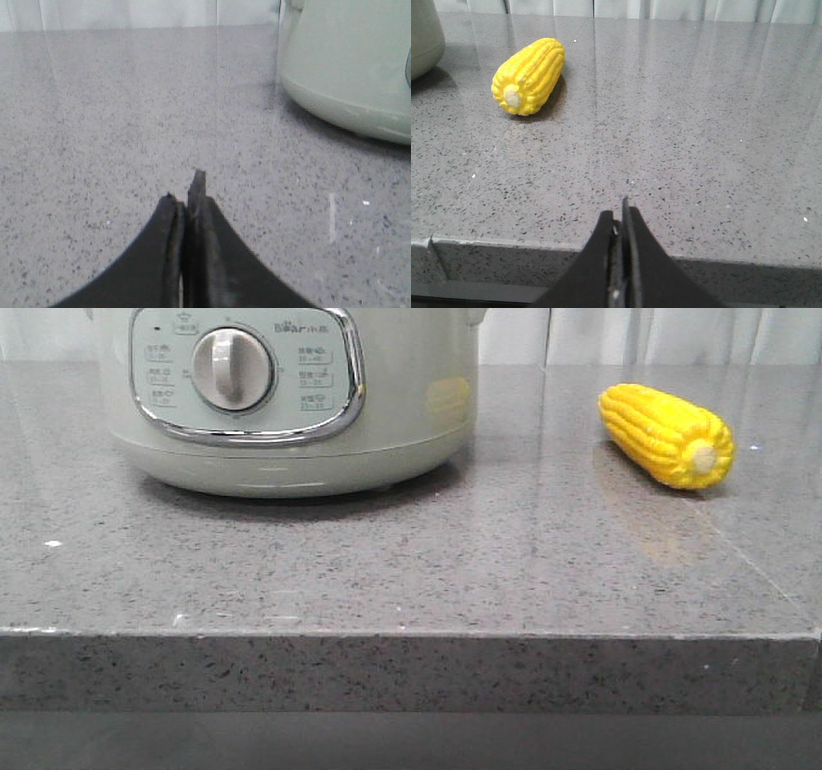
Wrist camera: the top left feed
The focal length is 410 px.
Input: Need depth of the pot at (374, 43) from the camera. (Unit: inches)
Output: ~10.9 inches
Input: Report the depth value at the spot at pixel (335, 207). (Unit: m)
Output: ~0.254 metres
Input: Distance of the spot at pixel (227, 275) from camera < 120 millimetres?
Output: yes
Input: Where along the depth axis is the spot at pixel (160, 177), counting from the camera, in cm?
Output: ~28.8 centimetres
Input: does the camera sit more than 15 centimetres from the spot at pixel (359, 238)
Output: yes
